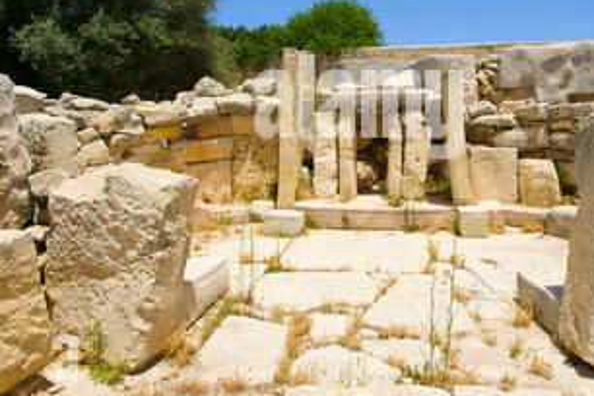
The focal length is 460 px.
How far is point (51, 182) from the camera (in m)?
2.480
